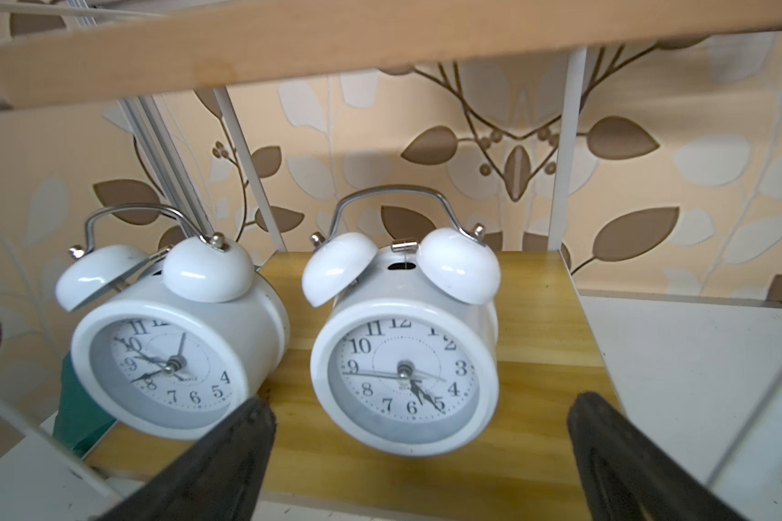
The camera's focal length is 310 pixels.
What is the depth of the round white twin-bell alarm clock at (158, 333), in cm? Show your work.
Actual size ≈ 9.9 cm
Edge pixels: (114, 416), (214, 233)
Size in the image = √((214 - 114)² + (416 - 233)²) = 209 px
Distance = focal length × actual size / size in the image = 310 × 9.9 / 209 = 14.7 cm
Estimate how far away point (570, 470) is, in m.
0.143
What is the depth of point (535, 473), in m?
0.143
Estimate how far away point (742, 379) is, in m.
0.338
